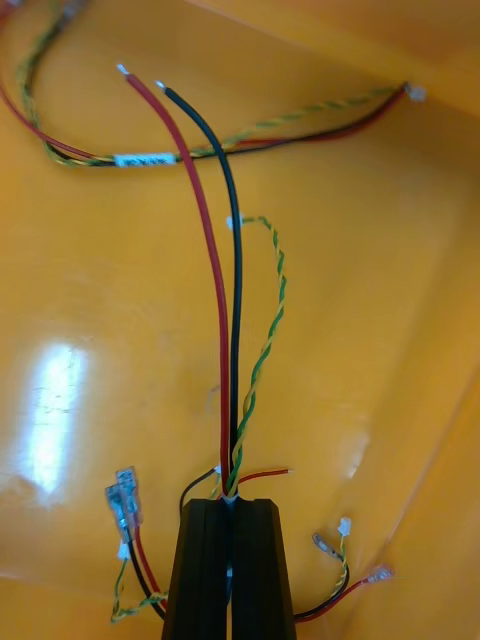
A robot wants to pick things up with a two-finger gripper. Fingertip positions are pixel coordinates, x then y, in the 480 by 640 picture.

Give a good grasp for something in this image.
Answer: [[129, 129], [131, 195]]

